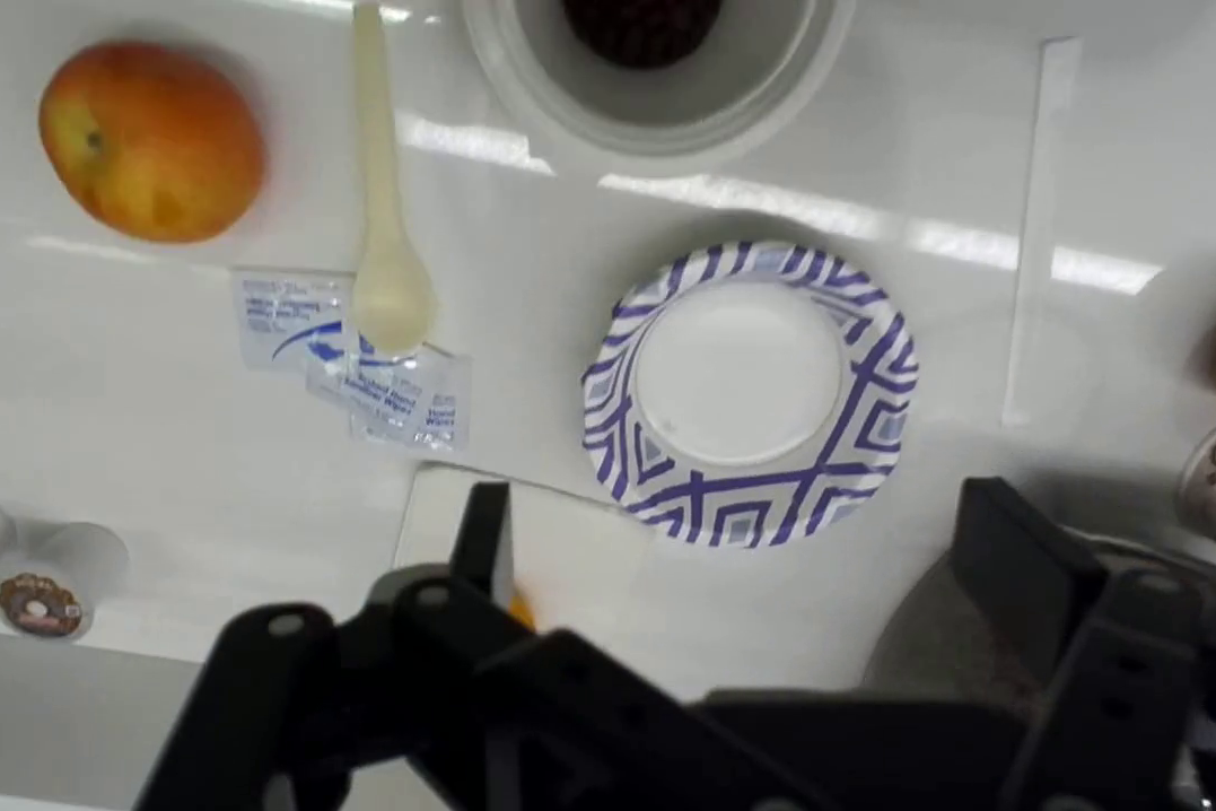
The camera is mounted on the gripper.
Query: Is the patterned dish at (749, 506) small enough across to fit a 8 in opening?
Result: yes
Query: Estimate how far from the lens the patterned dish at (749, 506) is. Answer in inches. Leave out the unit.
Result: 15.8
